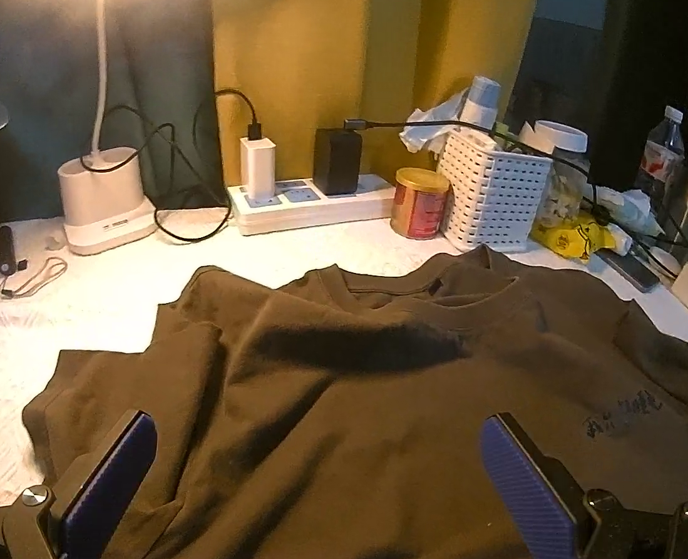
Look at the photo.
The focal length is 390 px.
In this picture, how far from the camera is point 627,267 (centimetres)?

39.3

In this picture, how far from the camera is point 72,73 (centimetres)?

26.3

In this picture, how far from the camera is point 32,312 (centimetres)?

23.6

In this picture, how far from the camera is point 227,179 (centimetres)?

39.4

In this picture, how far from the camera is point 241,479 (centimetres)?

17.0

In this picture, how far from the camera is point 518,450 (centimetres)?

8.3

How far does the camera sit from point 111,230 (centimetres)?

32.9

